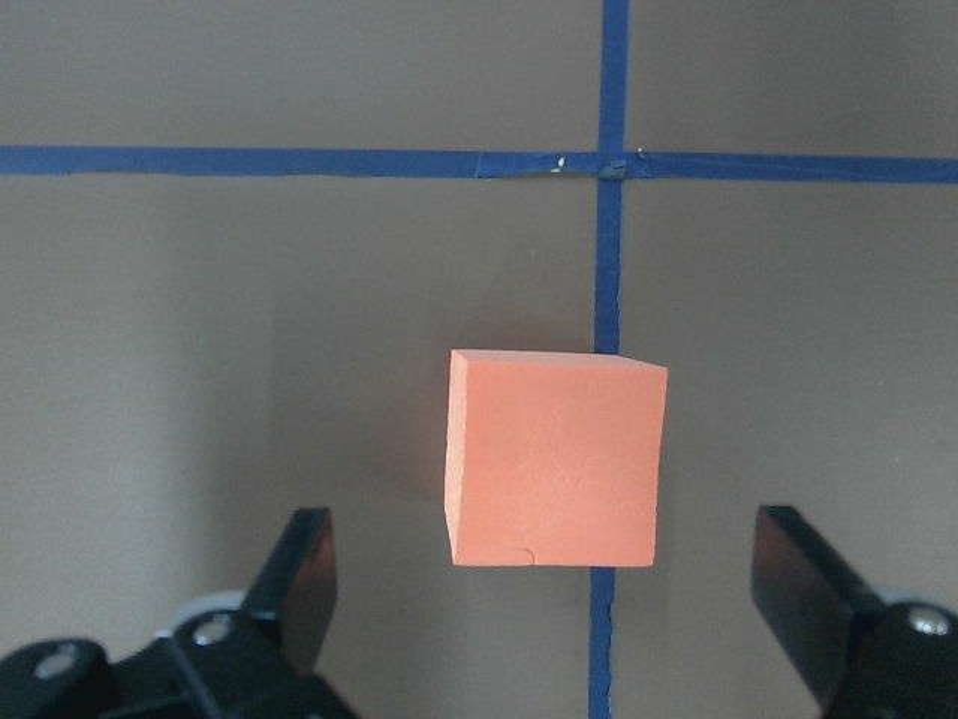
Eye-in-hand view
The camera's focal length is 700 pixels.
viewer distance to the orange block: 8 in
